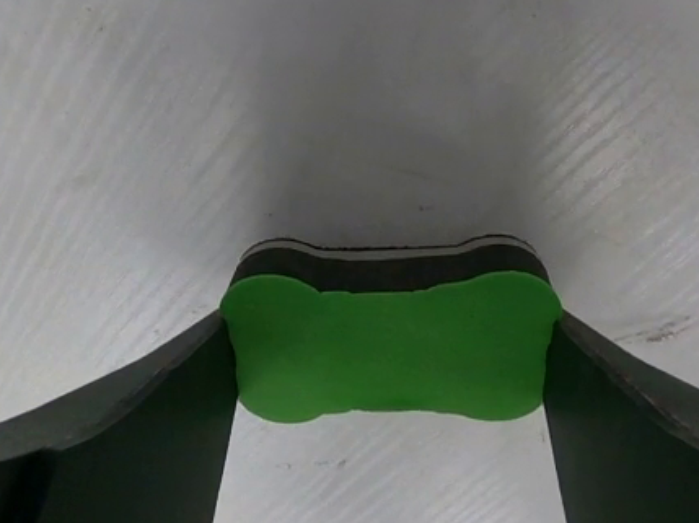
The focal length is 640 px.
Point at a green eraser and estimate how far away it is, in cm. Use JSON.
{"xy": [442, 329], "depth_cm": 13.8}
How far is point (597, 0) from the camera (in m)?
0.132
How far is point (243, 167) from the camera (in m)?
0.149
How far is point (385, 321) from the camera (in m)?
0.137
